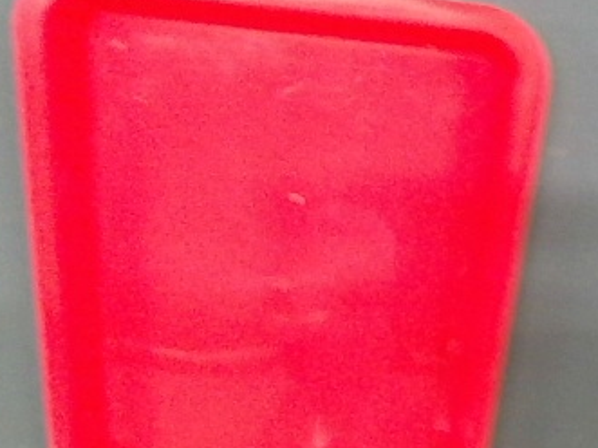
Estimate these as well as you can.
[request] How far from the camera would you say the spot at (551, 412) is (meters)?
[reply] Close to 0.427 m.
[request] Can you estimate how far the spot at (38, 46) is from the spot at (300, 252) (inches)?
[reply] About 6.6 in, straight-line.
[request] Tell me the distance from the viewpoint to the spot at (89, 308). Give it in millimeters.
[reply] Depth: 433 mm.
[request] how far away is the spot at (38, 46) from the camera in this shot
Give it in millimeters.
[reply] The spot at (38, 46) sits about 375 mm away.
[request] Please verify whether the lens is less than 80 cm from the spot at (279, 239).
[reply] Yes.
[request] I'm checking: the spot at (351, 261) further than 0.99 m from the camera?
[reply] No.
